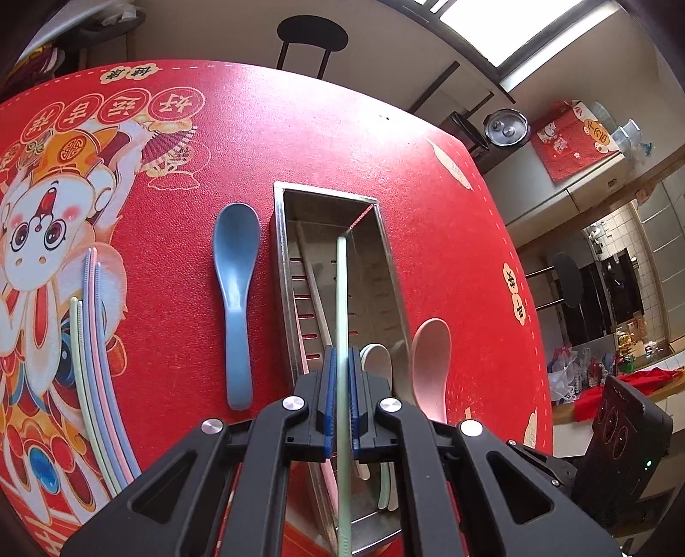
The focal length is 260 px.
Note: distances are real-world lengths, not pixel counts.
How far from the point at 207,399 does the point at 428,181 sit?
0.397m

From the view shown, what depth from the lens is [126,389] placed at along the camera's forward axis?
0.122 metres

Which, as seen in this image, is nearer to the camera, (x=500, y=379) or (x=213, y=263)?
(x=213, y=263)

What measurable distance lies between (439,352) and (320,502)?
12.3 centimetres

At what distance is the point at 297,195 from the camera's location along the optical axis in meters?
0.196

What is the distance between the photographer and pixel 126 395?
0.395ft

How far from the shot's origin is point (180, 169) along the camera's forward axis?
0.192 meters

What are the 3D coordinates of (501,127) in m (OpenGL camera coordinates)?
(0.889, 0.870, -1.066)

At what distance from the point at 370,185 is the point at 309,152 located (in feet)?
0.270

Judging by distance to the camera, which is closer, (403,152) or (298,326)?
(298,326)

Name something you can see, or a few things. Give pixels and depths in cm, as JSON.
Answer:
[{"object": "long metal utensil box", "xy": [283, 257], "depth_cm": 16.7}, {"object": "green chopstick", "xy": [341, 300], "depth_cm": 14.4}, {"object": "blue spoon", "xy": [236, 279], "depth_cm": 17.4}, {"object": "red table", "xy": [300, 129], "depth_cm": 28.1}]

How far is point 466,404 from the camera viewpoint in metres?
0.255

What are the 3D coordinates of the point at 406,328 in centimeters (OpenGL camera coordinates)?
(5.0, -3.3, -19.5)

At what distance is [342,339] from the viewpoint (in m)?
0.127

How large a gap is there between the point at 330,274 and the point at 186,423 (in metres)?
0.166

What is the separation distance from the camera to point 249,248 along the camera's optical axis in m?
0.187

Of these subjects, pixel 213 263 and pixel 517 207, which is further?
pixel 517 207

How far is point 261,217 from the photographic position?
21.7 cm
